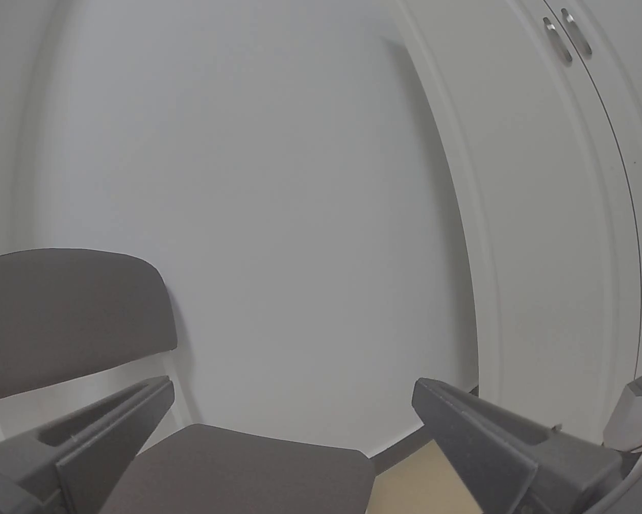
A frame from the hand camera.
Prompt: Estimate depth: the spot at (172, 234).
Response: approximately 51.1 cm

Prompt: Distance of the spot at (321, 283) from the lens?
Response: approximately 66.8 cm

Prompt: How far back from the lens is the spot at (129, 63)?
Response: approximately 46.8 cm

